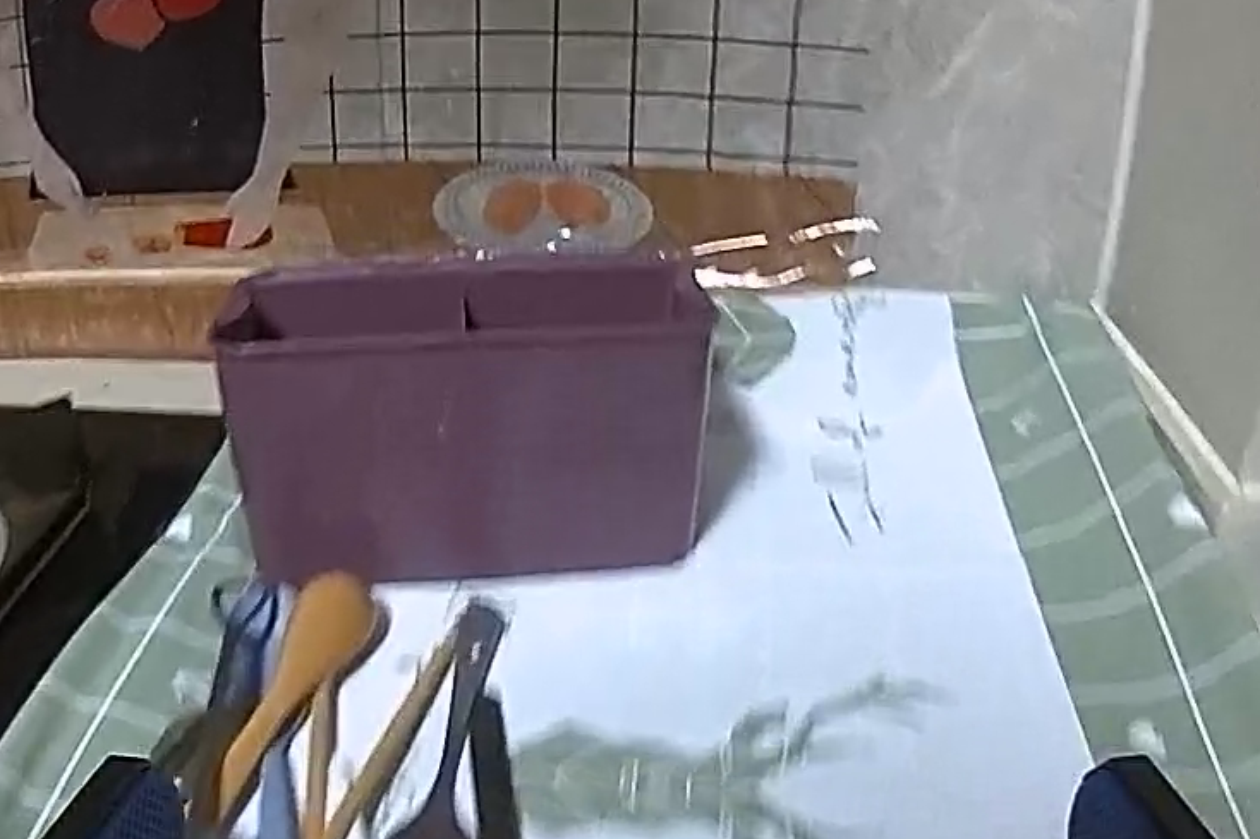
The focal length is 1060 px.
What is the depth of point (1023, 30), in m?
0.486
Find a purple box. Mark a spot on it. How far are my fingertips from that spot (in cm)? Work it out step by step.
Where the fingertips would meet: at (635, 747), depth ≈ 12.9 cm
Purple box: at (426, 416), depth ≈ 37.8 cm
Forward = object depth - fingertip depth = 37.8 - 12.9 = 24.9 cm
Right of the fingertips ≈ -7.4 cm
Down from the fingertips ≈ -5.1 cm
Distance = √(forward² + right² + down²) = √(24.9² + (-7.4)² + (-5.1)²) = 26.5 cm
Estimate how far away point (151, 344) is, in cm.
59.3
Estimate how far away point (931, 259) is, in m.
0.551
